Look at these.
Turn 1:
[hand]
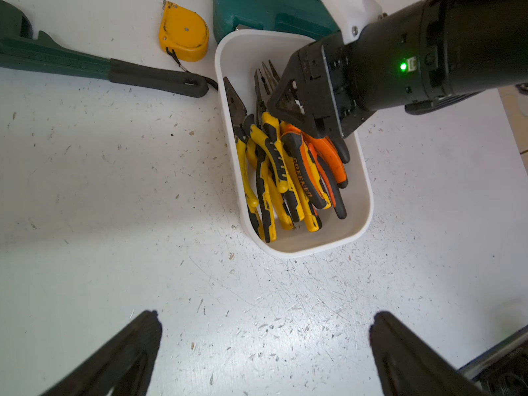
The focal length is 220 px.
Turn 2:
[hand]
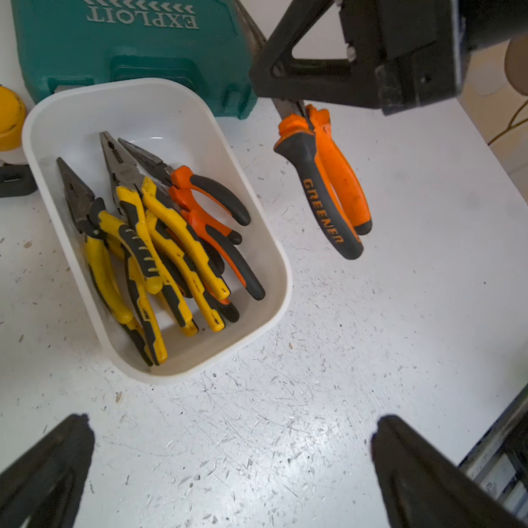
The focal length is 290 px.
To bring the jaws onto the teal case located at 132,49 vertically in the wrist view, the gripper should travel 0.13 meters up.
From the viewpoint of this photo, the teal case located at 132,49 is 0.30 meters away.
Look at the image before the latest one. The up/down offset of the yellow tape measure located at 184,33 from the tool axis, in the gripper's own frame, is 0.13 meters up.
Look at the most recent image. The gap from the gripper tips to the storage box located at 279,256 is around 0.18 meters.
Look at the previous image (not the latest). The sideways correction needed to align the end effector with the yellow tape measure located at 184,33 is 0.10 meters to the left.
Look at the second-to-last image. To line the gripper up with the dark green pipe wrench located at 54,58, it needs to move 0.22 meters to the left.
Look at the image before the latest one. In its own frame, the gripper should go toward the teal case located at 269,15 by 0.00 meters to the right and 0.15 meters up.
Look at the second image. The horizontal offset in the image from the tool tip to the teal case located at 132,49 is 0.10 meters to the left.
